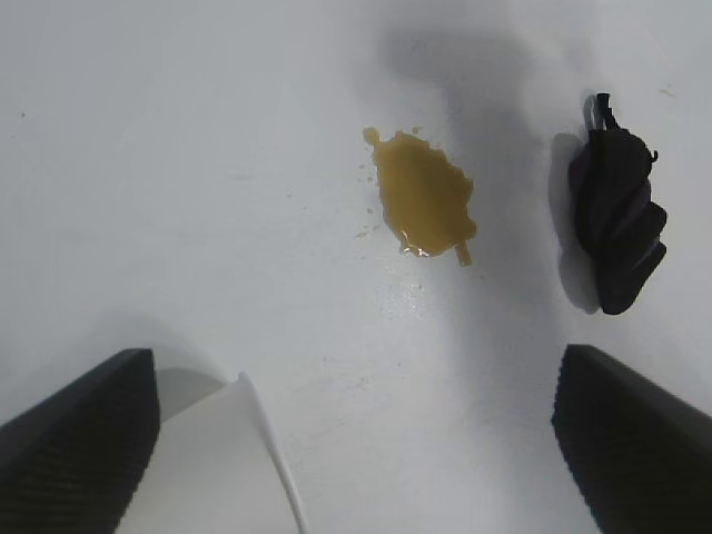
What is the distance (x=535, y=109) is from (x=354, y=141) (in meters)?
0.108

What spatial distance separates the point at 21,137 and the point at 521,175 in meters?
0.234

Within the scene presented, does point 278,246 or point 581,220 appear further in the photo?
point 581,220

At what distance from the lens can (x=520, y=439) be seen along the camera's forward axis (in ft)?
1.026

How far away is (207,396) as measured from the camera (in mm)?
242

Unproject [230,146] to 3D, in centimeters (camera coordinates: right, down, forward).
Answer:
(-5.8, -4.7, 25.4)

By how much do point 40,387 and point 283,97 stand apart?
0.156 m

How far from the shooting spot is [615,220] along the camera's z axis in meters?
0.301

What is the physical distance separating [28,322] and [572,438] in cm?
19.4

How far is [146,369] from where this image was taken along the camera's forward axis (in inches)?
4.61

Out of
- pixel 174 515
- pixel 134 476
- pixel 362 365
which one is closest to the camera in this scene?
pixel 134 476

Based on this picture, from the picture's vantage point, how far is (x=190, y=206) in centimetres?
24.4

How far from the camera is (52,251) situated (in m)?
0.220

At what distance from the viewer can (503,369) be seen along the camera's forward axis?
1.013 feet

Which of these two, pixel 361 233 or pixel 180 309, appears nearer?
pixel 180 309

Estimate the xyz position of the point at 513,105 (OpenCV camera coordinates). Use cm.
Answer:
(8.1, -8.0, 31.3)

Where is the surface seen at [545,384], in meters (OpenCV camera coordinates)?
(0.100, 0.072, 0.316)

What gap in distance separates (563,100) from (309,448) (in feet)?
0.754

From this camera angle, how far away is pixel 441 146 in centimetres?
29.9

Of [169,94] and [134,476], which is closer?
[134,476]

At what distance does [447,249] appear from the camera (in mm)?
298

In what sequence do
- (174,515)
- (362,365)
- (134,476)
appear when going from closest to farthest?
(134,476) → (174,515) → (362,365)

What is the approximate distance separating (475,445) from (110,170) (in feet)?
0.722
